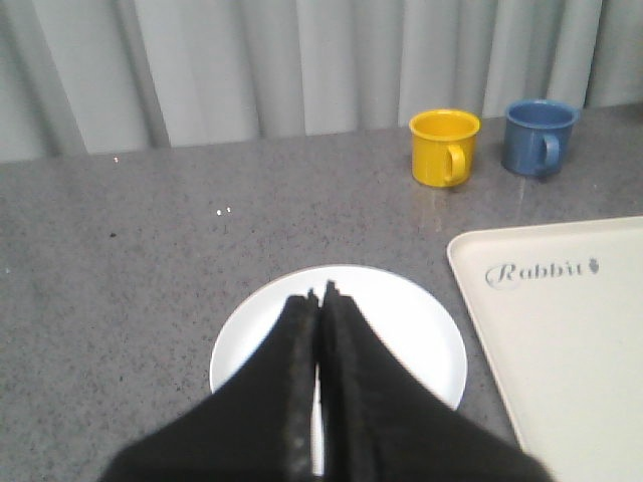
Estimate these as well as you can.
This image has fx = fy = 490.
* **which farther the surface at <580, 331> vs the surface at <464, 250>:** the surface at <464, 250>
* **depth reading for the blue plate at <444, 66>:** not in the image
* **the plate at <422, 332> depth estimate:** 0.391 m
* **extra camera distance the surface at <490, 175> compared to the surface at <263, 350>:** 0.486 m
